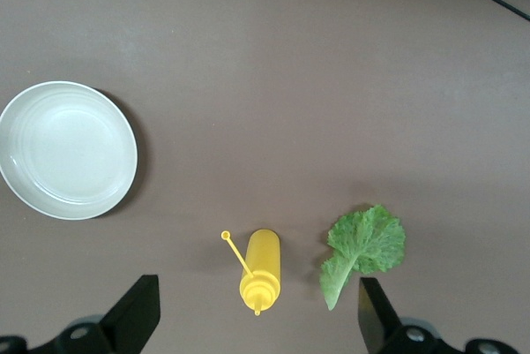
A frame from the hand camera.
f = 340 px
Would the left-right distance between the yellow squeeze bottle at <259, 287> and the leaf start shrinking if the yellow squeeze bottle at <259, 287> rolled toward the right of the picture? yes
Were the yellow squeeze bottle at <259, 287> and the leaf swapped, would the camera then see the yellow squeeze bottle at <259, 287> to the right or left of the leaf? right
